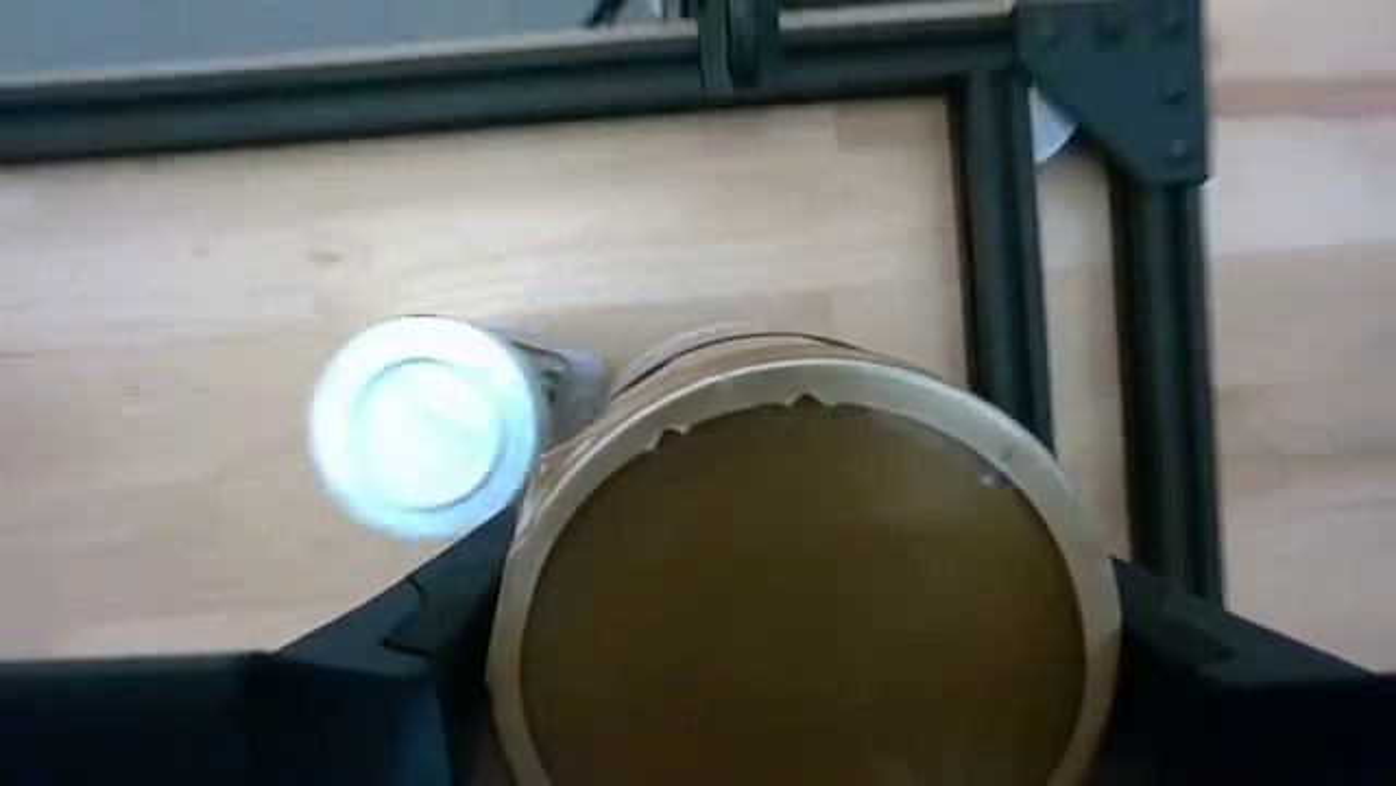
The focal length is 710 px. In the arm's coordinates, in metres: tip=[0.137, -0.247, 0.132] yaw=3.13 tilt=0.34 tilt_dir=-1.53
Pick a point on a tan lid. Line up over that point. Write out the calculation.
Tan lid: at (812, 603)
Spot straight below the gripper: (771, 514)
Error right in the image ≈ 0.001 m
Error up in the image ≈ -0.001 m
Image right, in the arm's axes = (cos(yaw), sin(yaw)) = (cos(3.13), sin(3.13)) = (-1.000, 0.012)
Image up, in the arm's axes = (-sin(yaw), cos(yaw)) = (-0.012, -1.000)
Move = error right × image right + error up × image up = 0.001 × (-1.000, 0.012) + (-0.001) × (-0.012, -1.000) = (-0.001, 0.001) m
New position = tip + move = (0.137, -0.247) + (-0.001, 0.001) = (0.136, -0.246) m
Distance to move = √((-0.001)² + 0.001²) = 0.001 m
Lined up already (within 0.02 m)? 0.001 < 0.02, so yes
